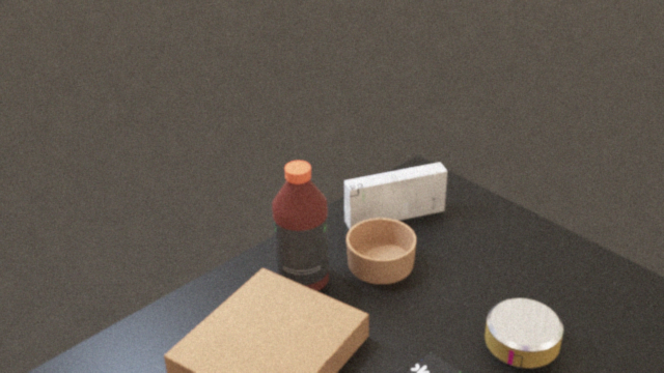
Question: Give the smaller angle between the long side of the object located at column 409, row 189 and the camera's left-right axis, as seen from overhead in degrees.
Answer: 17

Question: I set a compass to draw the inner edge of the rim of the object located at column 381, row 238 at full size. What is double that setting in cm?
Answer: 8.4

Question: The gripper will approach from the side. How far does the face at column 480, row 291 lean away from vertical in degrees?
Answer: 90

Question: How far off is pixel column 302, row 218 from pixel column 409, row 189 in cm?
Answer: 22.1

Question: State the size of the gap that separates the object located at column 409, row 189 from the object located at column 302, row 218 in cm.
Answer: 8.2

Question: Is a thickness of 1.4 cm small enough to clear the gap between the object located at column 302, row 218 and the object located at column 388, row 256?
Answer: Yes

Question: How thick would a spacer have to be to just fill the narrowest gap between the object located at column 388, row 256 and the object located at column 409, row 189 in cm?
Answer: 3.4

